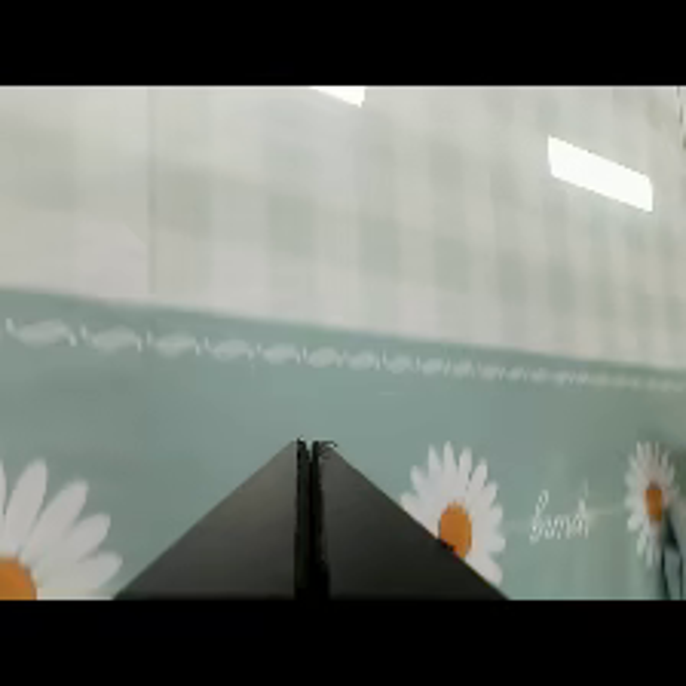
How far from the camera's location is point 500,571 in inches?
21.27

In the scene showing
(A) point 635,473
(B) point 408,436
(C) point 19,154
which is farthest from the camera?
(A) point 635,473

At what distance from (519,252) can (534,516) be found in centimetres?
21.4

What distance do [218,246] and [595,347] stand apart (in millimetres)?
411

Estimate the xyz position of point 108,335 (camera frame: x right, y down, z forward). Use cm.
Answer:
(-10.3, -1.0, 35.9)

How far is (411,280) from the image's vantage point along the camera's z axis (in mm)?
514

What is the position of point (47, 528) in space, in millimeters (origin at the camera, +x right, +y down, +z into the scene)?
(-121, 77, 328)

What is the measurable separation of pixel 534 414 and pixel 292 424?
0.252 m

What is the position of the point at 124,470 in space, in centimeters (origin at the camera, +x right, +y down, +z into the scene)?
(-9.4, 5.6, 35.6)

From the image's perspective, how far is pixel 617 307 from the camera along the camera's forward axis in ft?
2.336

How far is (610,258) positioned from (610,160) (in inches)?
4.15

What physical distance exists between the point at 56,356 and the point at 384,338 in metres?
0.222

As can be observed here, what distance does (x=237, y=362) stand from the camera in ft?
1.337

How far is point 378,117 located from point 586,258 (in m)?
0.279

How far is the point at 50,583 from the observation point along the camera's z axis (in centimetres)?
32.6

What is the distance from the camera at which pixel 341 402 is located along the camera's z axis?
17.96 inches

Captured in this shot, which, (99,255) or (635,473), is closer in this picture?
(99,255)

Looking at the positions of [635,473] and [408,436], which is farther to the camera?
[635,473]

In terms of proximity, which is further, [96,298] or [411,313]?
[411,313]

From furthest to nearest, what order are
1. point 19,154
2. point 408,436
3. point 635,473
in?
point 635,473, point 408,436, point 19,154

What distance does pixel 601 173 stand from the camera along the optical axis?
0.723 meters

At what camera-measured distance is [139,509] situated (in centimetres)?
35.8

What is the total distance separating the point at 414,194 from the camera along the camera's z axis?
528 mm
